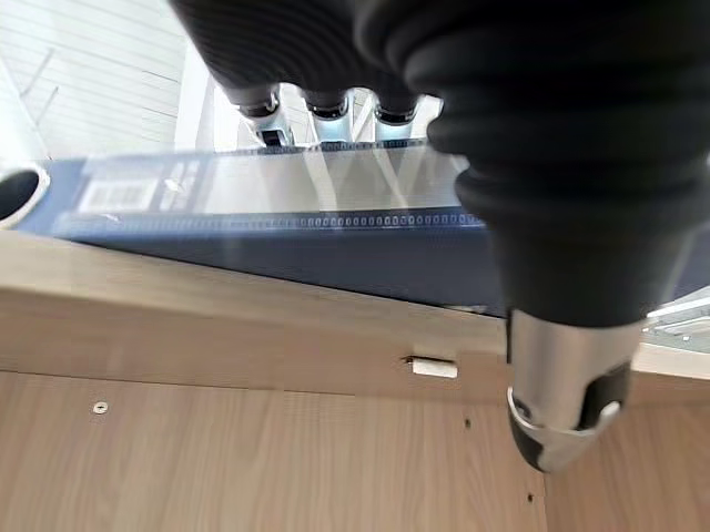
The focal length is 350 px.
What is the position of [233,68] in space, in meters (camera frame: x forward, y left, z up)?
(0.076, 0.028, 0.048)

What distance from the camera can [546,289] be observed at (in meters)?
0.069

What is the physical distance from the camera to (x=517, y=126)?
51 mm

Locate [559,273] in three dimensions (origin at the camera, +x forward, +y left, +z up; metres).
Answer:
(0.065, -0.036, 0.002)

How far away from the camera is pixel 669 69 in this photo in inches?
1.55

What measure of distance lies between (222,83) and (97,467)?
38.1 cm

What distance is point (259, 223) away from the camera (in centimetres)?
11.9

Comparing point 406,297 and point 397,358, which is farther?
point 397,358

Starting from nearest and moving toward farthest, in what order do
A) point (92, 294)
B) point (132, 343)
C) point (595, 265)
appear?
point (595, 265)
point (92, 294)
point (132, 343)

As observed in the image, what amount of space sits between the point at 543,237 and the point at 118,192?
13.7 cm

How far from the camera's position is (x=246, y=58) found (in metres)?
0.073

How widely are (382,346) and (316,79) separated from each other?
11.3cm

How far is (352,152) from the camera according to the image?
12.9cm

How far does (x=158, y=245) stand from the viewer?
4.81 inches

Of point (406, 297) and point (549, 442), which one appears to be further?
point (406, 297)

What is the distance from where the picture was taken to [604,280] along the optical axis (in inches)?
2.44

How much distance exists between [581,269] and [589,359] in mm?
24

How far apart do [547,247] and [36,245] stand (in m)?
0.153

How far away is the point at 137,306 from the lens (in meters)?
0.119

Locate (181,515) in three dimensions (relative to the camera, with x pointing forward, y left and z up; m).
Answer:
(0.333, 0.175, -0.220)

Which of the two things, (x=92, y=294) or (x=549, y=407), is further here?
(x=92, y=294)

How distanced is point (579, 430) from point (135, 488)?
15.38 inches

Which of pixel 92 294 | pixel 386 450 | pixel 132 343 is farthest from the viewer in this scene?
pixel 386 450
